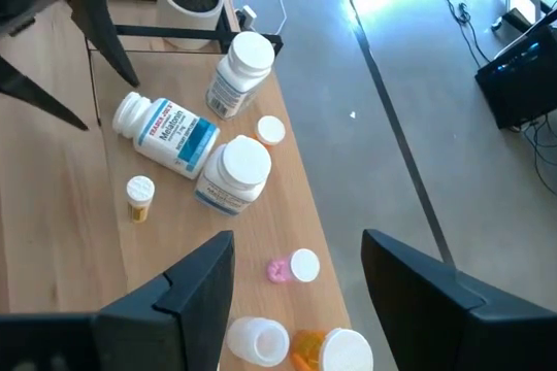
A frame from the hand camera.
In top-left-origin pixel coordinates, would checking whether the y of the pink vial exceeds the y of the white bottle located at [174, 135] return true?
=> Yes
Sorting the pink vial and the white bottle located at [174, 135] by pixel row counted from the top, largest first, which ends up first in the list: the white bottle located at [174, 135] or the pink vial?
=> The pink vial
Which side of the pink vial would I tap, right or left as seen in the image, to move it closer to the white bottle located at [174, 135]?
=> Right
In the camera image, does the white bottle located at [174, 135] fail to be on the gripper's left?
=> No
